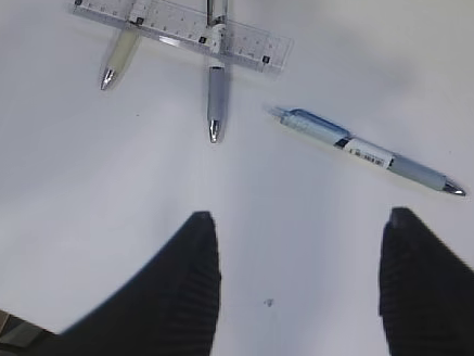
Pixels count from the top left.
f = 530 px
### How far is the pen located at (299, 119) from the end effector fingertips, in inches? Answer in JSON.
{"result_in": 10.2}

